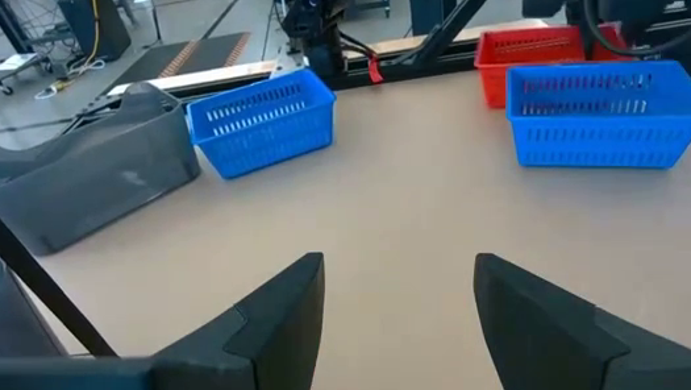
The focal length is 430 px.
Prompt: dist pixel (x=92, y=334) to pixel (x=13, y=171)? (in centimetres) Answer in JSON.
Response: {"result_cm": 33.7}

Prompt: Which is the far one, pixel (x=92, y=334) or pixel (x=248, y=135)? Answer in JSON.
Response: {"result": "pixel (x=248, y=135)"}

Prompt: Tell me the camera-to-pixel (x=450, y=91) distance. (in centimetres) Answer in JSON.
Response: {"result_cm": 54.0}

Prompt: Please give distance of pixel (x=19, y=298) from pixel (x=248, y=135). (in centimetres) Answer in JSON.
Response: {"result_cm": 27.0}

